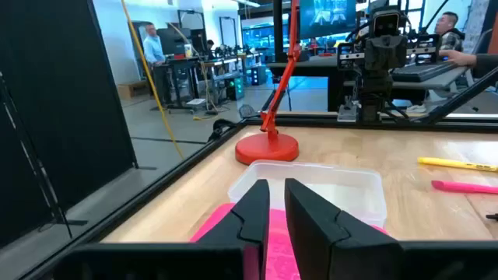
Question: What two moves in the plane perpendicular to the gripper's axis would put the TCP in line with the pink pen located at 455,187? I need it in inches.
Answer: right: 13, down: 6

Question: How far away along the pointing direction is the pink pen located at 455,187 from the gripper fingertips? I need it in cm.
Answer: 26

